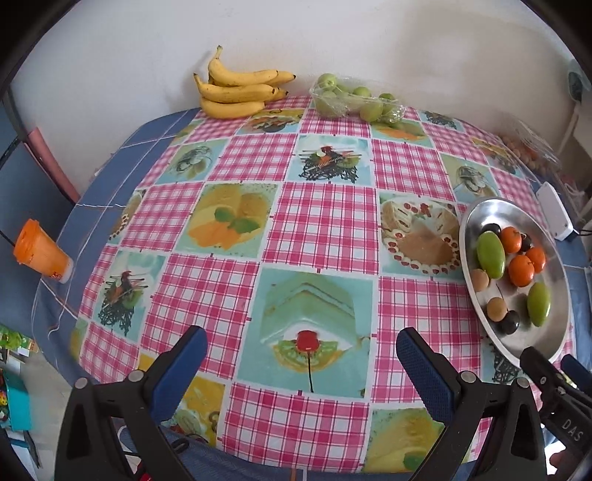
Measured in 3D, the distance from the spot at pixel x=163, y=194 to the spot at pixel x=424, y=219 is 0.378 metres.
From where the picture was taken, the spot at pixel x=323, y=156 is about 0.321 metres away.
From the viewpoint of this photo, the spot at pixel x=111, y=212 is 0.323 metres away.
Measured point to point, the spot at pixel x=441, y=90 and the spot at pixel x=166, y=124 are 0.705 metres apart.
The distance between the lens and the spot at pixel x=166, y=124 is 0.500 metres.
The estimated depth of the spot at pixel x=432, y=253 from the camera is 0.220 metres.
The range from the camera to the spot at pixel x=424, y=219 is 0.245 metres.
